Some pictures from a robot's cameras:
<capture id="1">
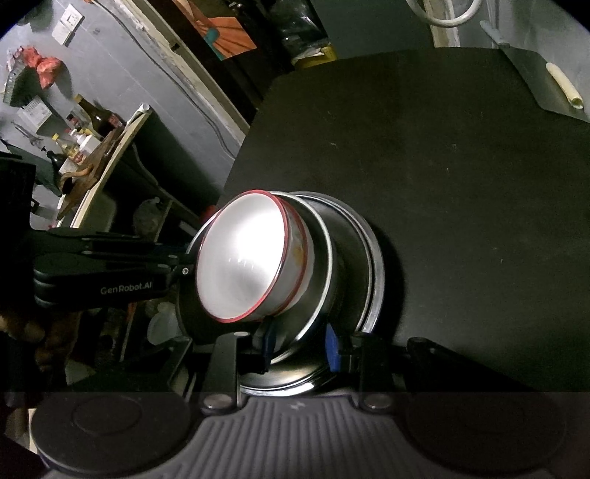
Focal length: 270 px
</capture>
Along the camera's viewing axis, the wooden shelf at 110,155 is 72.5 centimetres out.
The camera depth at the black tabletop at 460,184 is 21.3 centimetres.
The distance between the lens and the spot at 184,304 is 18.2 centimetres.
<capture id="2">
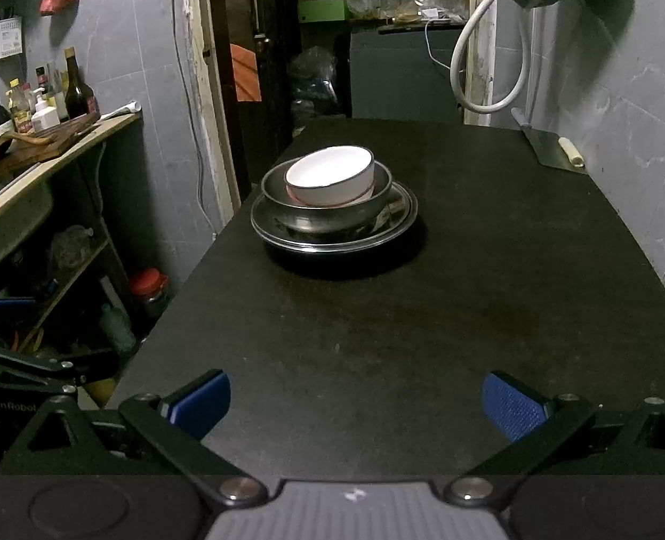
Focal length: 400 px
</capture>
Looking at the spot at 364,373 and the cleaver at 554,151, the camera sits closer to the spot at 364,373.
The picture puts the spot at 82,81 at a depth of 98.7 centimetres.
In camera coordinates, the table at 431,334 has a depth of 29.3 centimetres.
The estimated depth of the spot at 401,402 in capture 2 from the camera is 24.8 centimetres.
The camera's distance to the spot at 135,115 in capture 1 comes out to 80.4 centimetres.
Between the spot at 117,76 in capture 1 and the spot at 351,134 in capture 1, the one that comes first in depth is the spot at 351,134 in capture 1.
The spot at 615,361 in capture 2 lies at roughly 24.8 centimetres from the camera.
